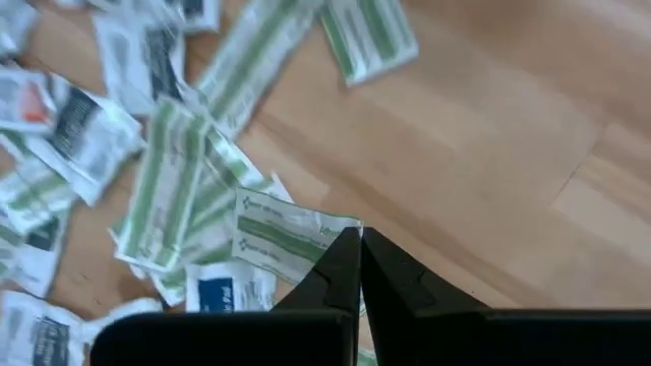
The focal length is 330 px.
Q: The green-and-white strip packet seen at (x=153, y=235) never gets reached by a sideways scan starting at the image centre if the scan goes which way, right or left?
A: right
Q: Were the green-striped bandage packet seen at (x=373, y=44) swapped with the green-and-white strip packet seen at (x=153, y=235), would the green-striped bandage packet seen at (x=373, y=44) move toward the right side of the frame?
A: no
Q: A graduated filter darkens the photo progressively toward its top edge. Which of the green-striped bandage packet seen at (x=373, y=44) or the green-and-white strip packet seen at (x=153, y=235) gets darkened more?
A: the green-striped bandage packet
